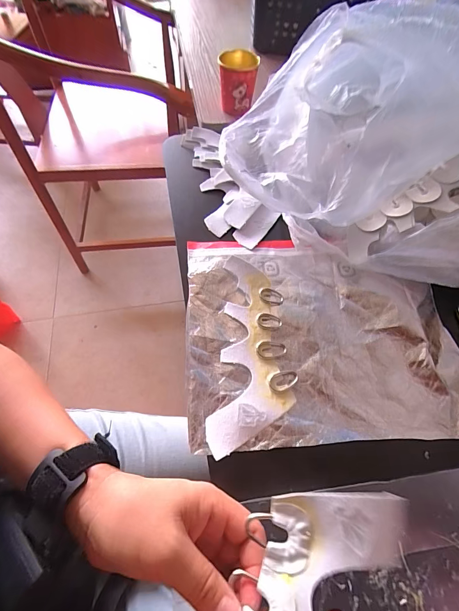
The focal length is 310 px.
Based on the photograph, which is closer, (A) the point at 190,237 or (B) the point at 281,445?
(B) the point at 281,445

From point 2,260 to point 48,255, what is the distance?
205 millimetres

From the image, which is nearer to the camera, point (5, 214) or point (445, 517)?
point (445, 517)

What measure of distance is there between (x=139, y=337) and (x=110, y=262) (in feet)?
1.205

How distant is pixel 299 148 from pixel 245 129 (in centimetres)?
8.0

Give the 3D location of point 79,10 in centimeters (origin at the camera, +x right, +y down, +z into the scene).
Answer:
(-77.6, -153.1, 162.7)

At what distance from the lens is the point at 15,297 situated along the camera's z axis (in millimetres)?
1229

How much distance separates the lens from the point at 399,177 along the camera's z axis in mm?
354

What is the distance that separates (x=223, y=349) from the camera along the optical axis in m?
0.333

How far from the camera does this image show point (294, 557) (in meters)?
0.183

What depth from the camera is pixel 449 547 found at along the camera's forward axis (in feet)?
0.840

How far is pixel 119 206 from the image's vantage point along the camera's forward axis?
5.055 ft

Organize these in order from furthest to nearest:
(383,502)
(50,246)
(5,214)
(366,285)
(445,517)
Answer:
(5,214) > (50,246) > (366,285) > (445,517) > (383,502)

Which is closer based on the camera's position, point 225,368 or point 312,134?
point 225,368

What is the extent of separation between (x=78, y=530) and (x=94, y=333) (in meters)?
1.033

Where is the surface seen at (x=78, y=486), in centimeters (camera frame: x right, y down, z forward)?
(-9.5, 11.3, 19.6)

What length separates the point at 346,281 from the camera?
39.0 centimetres

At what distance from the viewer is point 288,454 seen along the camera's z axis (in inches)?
11.11

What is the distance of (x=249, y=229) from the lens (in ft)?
1.382

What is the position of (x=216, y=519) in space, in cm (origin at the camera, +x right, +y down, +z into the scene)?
(-0.8, 13.6, 19.9)

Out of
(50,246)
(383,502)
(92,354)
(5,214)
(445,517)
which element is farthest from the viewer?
(5,214)

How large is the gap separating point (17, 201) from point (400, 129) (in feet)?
5.329

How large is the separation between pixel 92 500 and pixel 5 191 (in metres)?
1.780
